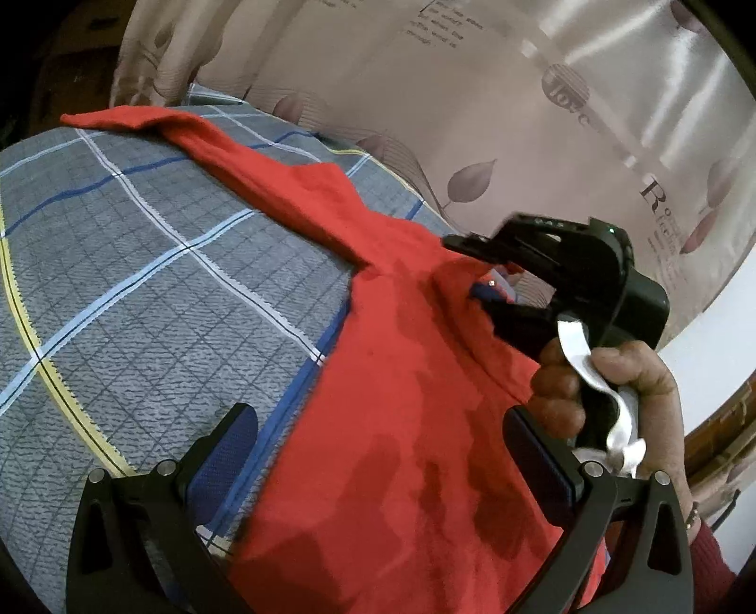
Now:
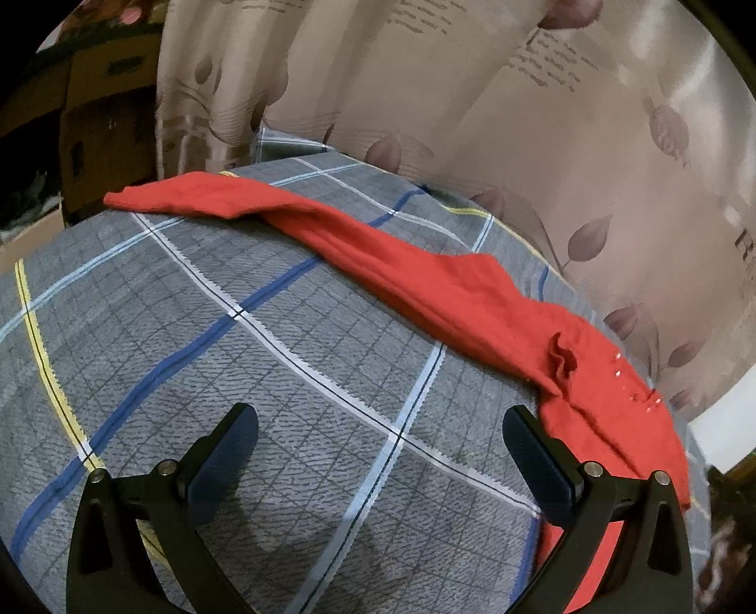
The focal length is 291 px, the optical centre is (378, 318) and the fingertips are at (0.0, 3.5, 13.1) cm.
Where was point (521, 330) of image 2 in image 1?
[354, 223]
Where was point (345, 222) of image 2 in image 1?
[210, 128]
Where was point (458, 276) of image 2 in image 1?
[302, 180]
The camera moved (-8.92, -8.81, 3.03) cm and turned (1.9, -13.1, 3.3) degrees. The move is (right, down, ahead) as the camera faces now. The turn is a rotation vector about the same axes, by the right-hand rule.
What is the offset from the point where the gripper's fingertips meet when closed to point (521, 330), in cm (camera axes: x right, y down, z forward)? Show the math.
Match in image 1: (354, 223)
Lens distortion: too large to triangulate
Estimated depth ≈ 21.9 cm
Right of the camera ≈ 11.8 cm
Down from the camera ≈ 1.0 cm
From the fingertips = (right, down, depth) - fingertips = (11.8, 1.0, 21.9) - (0.0, 3.5, 13.1) = (11.8, -2.5, 8.8) cm
Between the fingers? no
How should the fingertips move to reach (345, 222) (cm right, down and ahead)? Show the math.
Match in image 1: (210, 128)
Lens distortion: too large to triangulate
Estimated depth ≈ 18.9 cm
Right of the camera ≈ -2.2 cm
Down from the camera ≈ -6.5 cm
From the fingertips = (right, down, depth) - fingertips = (-2.2, -6.5, 18.9) - (0.0, 3.5, 13.1) = (-2.2, -10.0, 5.8) cm
Between the fingers? no
